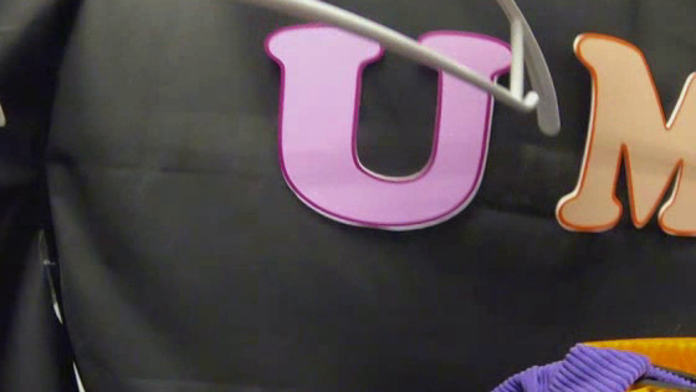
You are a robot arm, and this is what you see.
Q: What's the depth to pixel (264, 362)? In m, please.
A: 0.499
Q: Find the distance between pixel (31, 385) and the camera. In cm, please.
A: 39.9
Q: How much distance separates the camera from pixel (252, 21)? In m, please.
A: 0.471
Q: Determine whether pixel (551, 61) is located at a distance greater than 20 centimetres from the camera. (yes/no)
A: Yes
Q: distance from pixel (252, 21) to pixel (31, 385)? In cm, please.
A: 69.3
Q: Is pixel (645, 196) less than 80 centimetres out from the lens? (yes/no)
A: Yes
